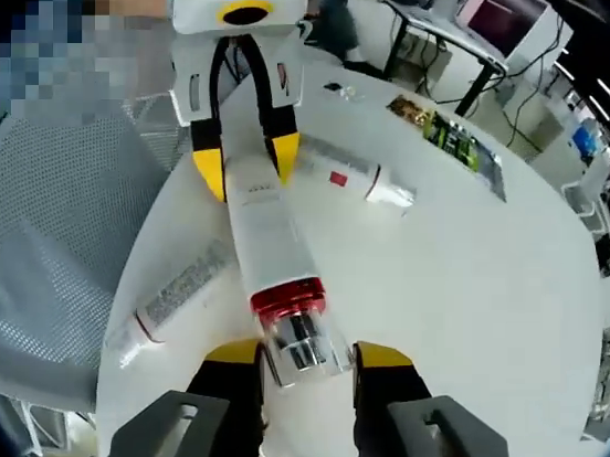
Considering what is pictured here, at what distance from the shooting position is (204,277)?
0.451 ft

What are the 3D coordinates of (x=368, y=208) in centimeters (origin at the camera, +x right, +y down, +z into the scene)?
(5.8, -1.9, 20.7)

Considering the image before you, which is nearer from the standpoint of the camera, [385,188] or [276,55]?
[276,55]

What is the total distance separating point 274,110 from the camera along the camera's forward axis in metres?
0.154

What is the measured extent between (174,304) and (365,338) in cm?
13.9

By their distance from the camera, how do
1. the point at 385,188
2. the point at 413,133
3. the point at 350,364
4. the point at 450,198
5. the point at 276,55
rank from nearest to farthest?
the point at 350,364, the point at 276,55, the point at 385,188, the point at 450,198, the point at 413,133

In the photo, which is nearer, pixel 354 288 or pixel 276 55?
pixel 276 55

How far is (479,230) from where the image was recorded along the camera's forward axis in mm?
220

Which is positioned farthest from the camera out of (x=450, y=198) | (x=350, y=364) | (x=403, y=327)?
(x=450, y=198)

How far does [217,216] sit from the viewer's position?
18.5 cm

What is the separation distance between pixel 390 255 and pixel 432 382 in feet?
0.407

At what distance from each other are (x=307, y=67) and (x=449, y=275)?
13.89 inches

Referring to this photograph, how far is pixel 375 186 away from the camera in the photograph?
0.191m

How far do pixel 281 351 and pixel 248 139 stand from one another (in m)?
0.205

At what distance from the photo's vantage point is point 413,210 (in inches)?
8.45

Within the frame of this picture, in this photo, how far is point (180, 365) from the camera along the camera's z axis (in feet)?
0.436

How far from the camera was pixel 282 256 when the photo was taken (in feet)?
0.387

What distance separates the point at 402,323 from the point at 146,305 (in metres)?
0.193

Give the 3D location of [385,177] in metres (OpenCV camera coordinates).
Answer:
(0.070, -0.045, 0.192)

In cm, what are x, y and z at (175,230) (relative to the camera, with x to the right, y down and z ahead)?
(-11.0, 0.1, 17.6)

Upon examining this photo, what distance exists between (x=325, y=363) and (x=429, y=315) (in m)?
0.135

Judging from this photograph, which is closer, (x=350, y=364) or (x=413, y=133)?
(x=350, y=364)

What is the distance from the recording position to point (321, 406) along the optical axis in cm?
13.4
